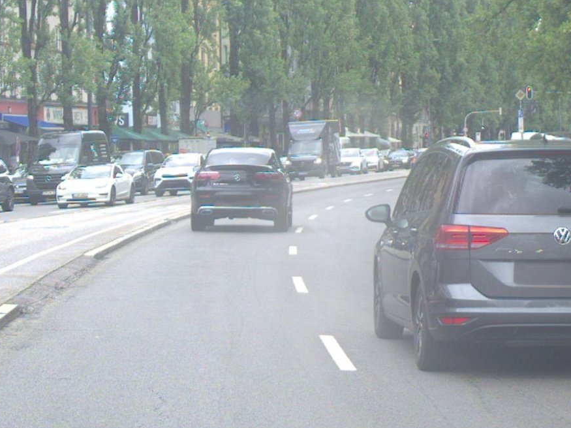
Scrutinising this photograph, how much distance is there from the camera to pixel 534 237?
14.7 metres

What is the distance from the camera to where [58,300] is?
72.9 ft

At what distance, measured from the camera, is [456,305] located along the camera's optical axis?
48.7 ft

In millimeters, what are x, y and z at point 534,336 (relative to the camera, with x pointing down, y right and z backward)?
(798, 1636, -14822)

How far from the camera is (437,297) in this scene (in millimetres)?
15788

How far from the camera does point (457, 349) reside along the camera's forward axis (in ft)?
49.7

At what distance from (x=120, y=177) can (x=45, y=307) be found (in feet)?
170

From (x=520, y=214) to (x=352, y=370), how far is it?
1772mm

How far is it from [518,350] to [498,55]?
51655mm

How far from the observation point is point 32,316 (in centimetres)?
2011

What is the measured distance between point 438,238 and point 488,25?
51189 millimetres

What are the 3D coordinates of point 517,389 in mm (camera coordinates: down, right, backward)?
(1123, 1494, -14574)

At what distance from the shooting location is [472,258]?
14770mm

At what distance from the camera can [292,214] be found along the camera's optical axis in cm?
4206

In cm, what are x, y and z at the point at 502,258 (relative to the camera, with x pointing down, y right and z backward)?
(29, 143, -1479)

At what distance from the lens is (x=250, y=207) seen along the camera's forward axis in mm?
41820
